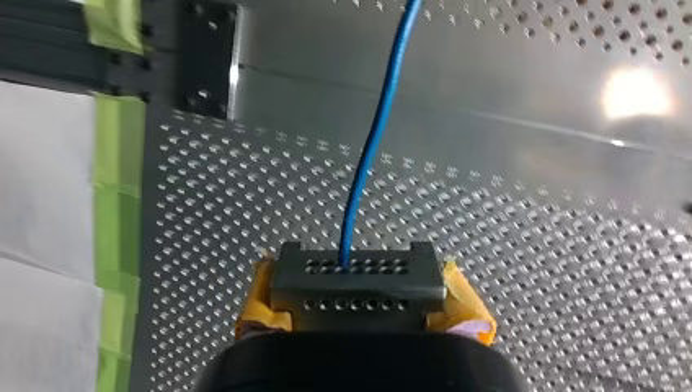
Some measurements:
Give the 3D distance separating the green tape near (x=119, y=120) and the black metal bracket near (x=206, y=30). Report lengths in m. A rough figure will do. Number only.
0.13

